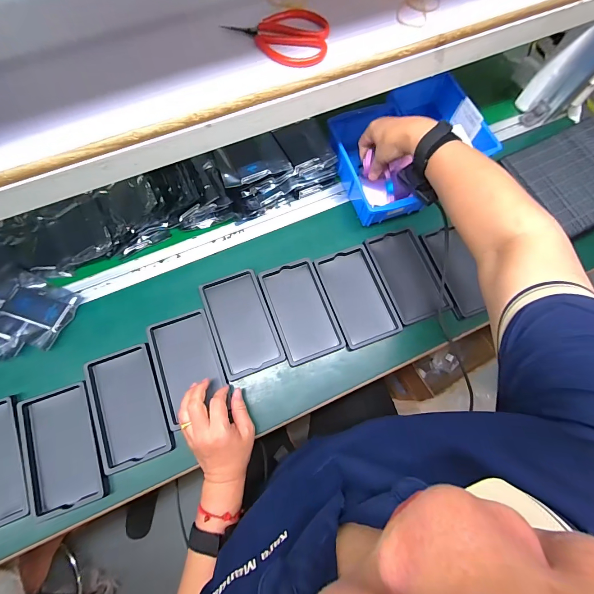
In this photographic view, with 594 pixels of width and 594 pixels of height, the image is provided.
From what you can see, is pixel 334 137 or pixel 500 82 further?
pixel 500 82

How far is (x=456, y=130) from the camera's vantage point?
1.825 ft

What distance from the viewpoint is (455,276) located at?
0.51 metres

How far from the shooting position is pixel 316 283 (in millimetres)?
513

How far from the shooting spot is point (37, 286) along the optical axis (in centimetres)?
49.9

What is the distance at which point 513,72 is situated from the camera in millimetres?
663

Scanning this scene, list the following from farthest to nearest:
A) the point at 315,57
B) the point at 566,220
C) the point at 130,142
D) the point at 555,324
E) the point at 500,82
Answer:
the point at 500,82 > the point at 566,220 > the point at 315,57 > the point at 130,142 > the point at 555,324

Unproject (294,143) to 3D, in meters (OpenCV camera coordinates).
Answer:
(-0.004, -0.268, 0.548)

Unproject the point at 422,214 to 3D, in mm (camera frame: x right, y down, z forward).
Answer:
(224, -146, 558)

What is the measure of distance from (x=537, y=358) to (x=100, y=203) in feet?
2.06

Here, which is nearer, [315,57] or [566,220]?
[315,57]

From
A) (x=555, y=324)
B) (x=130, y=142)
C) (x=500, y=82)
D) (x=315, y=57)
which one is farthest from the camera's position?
(x=500, y=82)

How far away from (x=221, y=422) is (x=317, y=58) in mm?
455

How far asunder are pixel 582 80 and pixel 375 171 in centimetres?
41.2

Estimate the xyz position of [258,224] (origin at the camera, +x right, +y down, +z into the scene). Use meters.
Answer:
(-0.069, -0.128, 0.554)

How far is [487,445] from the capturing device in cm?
23.4

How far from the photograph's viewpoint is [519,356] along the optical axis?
0.901 feet

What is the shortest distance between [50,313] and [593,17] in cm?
97.2

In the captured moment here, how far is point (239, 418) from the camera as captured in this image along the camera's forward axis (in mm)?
429

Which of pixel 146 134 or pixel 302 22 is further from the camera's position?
pixel 302 22

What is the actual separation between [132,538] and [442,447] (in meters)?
1.14

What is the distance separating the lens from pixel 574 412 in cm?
20.7

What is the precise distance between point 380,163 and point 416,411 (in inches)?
33.30
